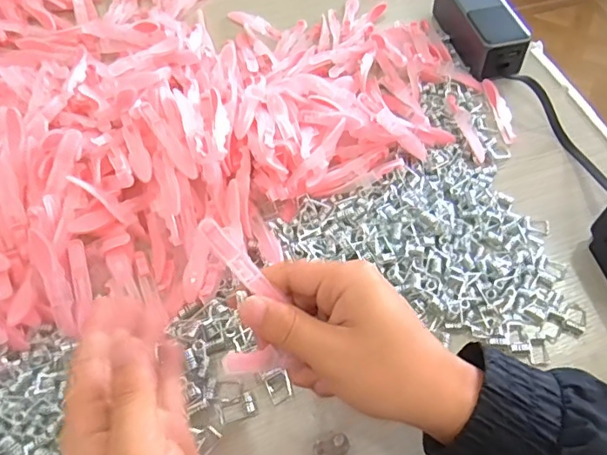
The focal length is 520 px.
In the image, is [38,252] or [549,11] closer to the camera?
[38,252]

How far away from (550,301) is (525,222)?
70mm

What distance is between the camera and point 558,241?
1.349ft

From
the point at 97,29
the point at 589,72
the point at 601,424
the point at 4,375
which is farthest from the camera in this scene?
the point at 589,72

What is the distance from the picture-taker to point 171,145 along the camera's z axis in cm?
42.1

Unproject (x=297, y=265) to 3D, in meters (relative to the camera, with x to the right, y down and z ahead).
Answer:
(-0.002, 0.021, 0.297)

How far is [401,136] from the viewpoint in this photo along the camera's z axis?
0.444 metres

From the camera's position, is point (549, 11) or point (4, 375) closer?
point (4, 375)

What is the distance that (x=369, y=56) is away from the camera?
1.680ft

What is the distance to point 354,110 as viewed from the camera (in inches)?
18.15

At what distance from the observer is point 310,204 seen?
433 mm

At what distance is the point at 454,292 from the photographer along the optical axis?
0.383 meters

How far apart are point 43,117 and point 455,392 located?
38.9 cm

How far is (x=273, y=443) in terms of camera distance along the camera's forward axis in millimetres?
350

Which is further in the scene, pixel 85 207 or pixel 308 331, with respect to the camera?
pixel 85 207

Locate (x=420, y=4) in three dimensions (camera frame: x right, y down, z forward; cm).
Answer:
(13.7, -26.3, 58.5)

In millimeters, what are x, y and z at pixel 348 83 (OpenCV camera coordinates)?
(45, -142, 500)

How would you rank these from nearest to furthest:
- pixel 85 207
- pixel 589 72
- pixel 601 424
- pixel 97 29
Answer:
pixel 601 424, pixel 85 207, pixel 97 29, pixel 589 72

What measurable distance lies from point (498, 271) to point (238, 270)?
0.206m

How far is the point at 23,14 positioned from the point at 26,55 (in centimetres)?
6.3

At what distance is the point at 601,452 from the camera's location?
25.1 centimetres

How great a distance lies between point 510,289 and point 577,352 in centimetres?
6.4

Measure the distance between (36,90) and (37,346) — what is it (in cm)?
22.2
